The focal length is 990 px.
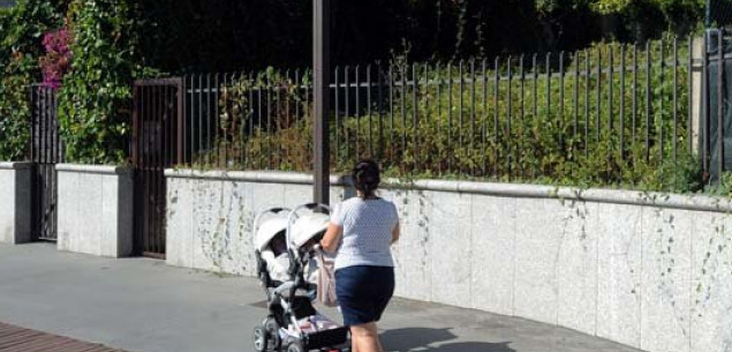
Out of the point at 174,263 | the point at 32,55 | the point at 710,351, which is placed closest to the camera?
the point at 710,351

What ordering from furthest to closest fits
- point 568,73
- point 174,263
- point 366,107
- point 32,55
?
point 32,55
point 174,263
point 366,107
point 568,73

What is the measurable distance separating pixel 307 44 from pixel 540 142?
25.4 feet

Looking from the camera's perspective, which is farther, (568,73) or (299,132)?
(299,132)

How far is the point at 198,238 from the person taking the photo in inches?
473

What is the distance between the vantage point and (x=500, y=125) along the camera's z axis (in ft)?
29.9

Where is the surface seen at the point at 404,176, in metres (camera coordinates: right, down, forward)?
(0.38, 0.00, 9.79)

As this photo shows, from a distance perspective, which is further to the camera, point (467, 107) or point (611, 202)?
point (467, 107)

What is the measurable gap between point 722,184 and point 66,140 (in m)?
9.79

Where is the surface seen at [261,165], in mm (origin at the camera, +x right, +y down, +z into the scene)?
(-1204, -120, 11527)

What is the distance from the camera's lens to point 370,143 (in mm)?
10328

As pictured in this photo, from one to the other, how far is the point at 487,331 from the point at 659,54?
2659 mm

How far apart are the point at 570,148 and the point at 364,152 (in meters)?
2.62

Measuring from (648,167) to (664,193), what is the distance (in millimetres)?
514

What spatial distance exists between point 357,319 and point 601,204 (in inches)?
98.0

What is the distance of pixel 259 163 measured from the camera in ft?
37.8

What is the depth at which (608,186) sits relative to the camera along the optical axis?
791cm

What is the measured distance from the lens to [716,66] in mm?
7265

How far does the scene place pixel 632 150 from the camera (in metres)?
7.92

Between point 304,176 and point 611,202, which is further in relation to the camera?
point 304,176

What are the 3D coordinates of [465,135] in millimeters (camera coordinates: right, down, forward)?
(945, -384, 9441)

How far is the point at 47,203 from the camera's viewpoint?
14958 mm

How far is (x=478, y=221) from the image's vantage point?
29.4 ft
